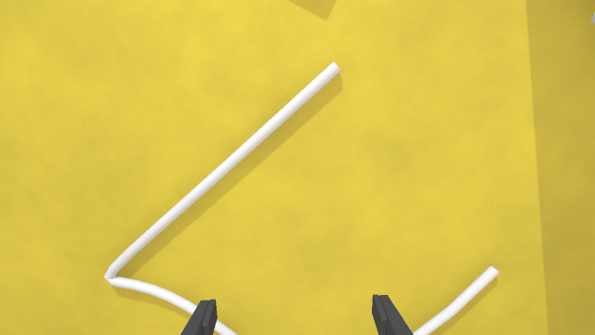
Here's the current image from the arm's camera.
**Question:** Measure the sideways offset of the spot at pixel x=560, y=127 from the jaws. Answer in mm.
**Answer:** 145mm to the right

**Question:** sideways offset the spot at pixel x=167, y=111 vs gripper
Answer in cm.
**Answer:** 6.9cm to the left

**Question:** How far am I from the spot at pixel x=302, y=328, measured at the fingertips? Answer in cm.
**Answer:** 9.5cm

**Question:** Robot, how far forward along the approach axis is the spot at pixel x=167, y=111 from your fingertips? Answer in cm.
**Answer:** 7.5cm

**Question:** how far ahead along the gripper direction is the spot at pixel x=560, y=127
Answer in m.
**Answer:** 0.062m

